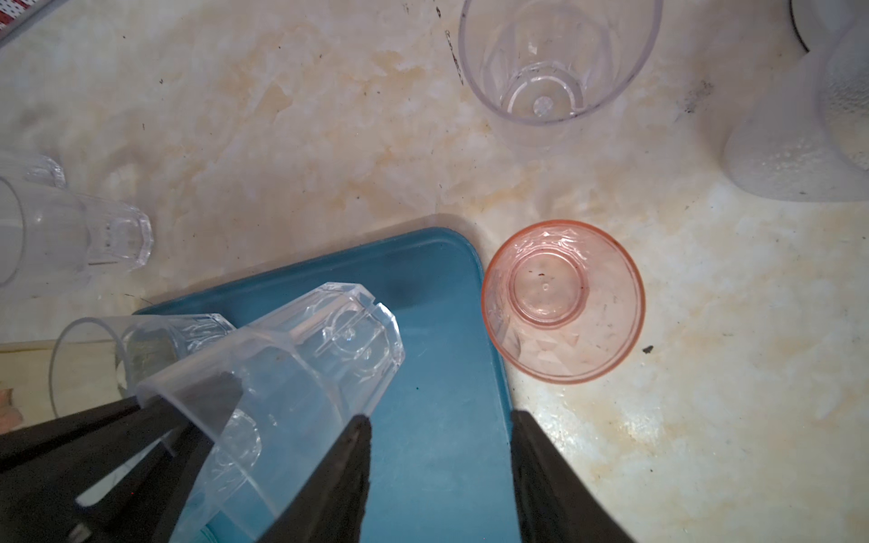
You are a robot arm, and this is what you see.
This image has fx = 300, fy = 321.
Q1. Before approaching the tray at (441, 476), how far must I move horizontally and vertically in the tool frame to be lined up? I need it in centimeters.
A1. Right: 0.3 centimeters, down: 15.6 centimeters.

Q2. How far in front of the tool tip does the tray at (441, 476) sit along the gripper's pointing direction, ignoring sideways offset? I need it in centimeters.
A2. 8.3 centimeters.

